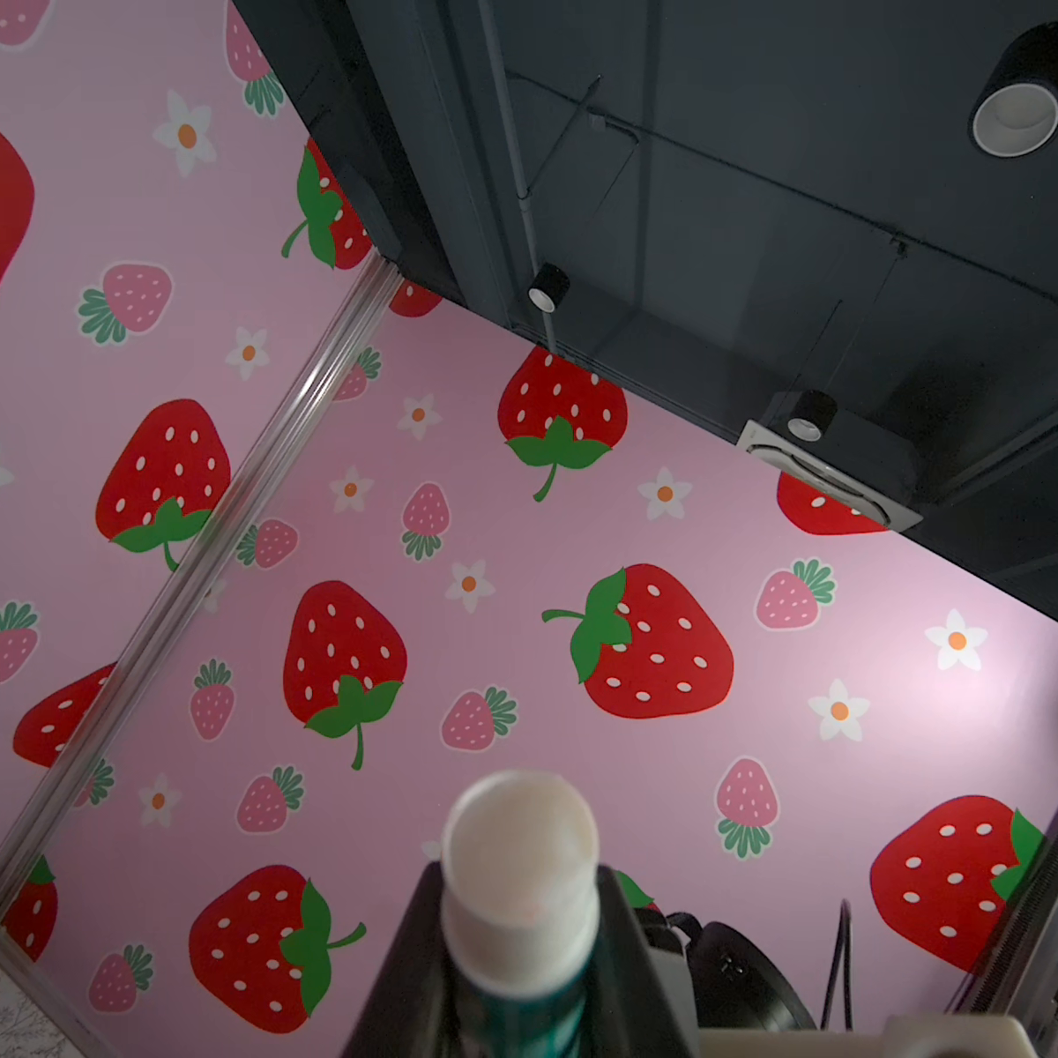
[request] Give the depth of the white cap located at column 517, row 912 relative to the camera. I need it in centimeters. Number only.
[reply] 6.3
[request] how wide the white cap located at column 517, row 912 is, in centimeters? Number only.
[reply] 1.7
